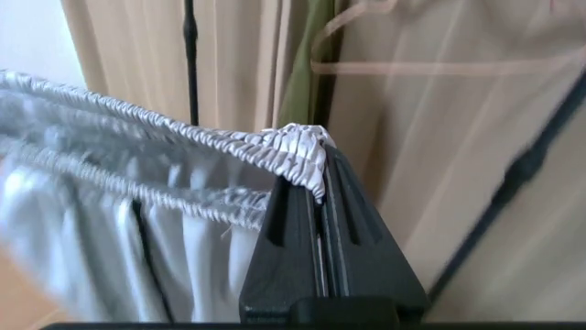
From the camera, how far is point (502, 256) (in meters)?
0.66

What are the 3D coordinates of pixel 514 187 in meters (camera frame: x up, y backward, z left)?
(-0.039, -0.581, -0.432)

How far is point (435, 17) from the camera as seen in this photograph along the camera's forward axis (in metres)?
0.54

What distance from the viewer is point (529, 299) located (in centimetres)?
67.2

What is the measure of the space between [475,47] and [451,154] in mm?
214

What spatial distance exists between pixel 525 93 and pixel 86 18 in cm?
129.9

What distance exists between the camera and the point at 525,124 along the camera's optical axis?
0.53m

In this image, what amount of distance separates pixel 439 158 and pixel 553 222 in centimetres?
23.3

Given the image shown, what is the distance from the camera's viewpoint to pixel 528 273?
0.65 m

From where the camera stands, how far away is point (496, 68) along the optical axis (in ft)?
1.71

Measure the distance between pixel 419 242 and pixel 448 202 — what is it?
0.16 m

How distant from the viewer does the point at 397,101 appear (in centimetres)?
64.6

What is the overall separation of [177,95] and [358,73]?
658mm

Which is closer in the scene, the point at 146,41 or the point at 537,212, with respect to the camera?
the point at 537,212

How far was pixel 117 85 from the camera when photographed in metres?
1.17

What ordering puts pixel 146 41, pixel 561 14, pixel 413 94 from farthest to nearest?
1. pixel 146 41
2. pixel 413 94
3. pixel 561 14

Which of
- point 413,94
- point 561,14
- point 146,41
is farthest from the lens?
point 146,41

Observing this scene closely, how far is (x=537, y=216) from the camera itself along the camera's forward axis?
582 millimetres

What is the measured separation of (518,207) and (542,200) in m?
0.04

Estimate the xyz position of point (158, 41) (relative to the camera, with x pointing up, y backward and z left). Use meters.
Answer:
(0.392, -0.931, 0.417)

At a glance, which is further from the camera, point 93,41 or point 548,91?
point 93,41

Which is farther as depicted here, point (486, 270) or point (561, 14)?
point (486, 270)

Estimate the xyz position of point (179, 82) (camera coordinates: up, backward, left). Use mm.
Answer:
(279, -991, 376)
